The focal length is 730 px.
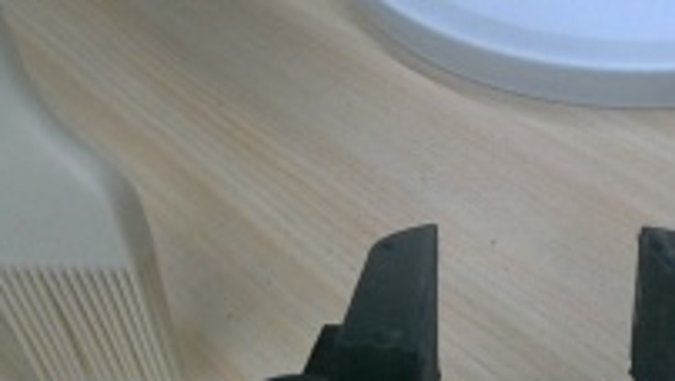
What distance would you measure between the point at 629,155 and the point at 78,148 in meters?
0.115

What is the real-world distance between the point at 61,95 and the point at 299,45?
7.1 centimetres

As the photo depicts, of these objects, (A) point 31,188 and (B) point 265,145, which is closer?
(A) point 31,188

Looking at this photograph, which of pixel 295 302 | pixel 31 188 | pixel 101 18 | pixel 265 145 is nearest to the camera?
pixel 31 188

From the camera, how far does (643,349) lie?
0.088m

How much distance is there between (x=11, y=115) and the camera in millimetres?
134

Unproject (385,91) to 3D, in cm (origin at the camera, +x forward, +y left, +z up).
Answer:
(19.6, -1.4, 2.6)

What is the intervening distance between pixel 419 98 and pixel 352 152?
0.023 meters

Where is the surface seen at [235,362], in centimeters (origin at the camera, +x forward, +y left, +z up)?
(16.0, 2.1, -3.7)

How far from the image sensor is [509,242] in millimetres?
158

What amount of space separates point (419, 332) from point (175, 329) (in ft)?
0.347

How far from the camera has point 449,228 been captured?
164mm

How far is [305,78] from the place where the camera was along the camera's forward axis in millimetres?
207

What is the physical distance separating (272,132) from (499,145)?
61 mm

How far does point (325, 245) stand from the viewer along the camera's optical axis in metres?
0.171

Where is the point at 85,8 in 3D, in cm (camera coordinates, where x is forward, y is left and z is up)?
(25.4, 7.8, 5.7)

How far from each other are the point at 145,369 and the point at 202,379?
1.1 cm

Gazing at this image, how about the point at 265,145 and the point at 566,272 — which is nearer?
the point at 566,272

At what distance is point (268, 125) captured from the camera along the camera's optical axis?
200 millimetres

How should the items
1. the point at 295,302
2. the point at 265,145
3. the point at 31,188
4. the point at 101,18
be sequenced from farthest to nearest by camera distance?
the point at 101,18, the point at 265,145, the point at 295,302, the point at 31,188

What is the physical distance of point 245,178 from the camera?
0.191 meters

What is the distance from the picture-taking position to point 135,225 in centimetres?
14.4
